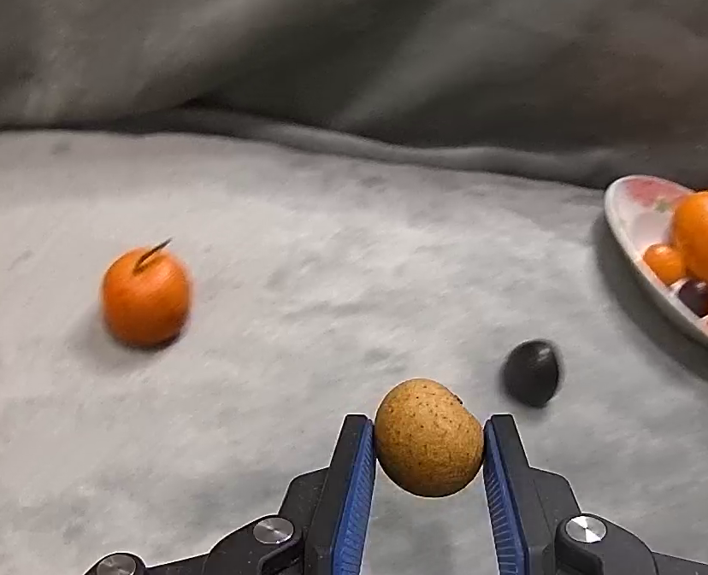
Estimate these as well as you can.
how far apart the surface at (495, 62) and the brown speckled fruit seen at (429, 448)
26.2 centimeters
So how much further back is the surface at (26, 441) than the surface at (360, 512), then?
5.7 centimeters
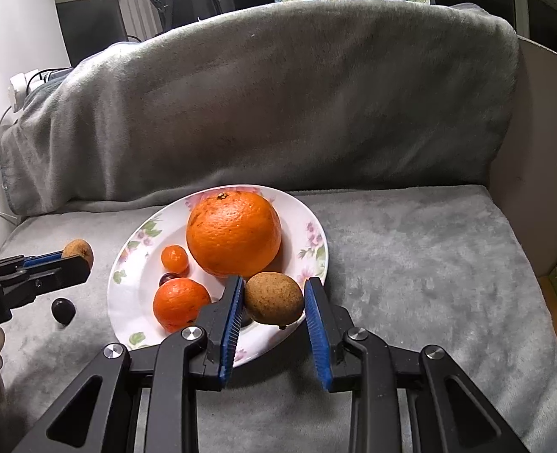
how far apart the floral white plate seen at (130, 285) and the dark grape seen at (63, 311)
9.6 centimeters
